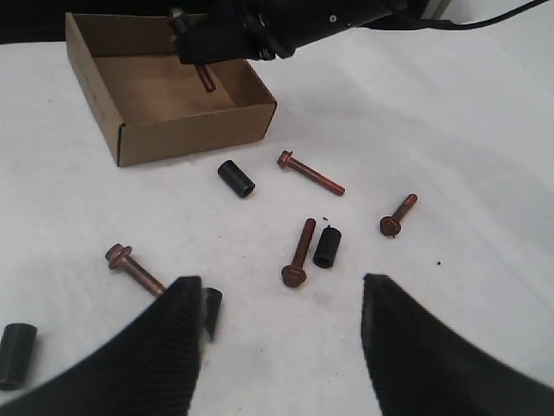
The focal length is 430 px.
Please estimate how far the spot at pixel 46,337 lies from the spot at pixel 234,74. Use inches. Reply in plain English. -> Best guess: 11.8 in.
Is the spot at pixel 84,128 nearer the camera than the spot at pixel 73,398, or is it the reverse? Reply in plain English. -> It's the spot at pixel 73,398.
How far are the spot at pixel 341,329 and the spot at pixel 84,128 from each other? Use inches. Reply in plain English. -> Looks like 11.0 in.
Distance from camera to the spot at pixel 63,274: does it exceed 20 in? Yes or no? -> No.
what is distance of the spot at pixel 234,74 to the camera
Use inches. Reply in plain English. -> Roughly 17.6 in.
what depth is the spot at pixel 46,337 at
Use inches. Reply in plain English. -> Roughly 10.7 in from the viewpoint.
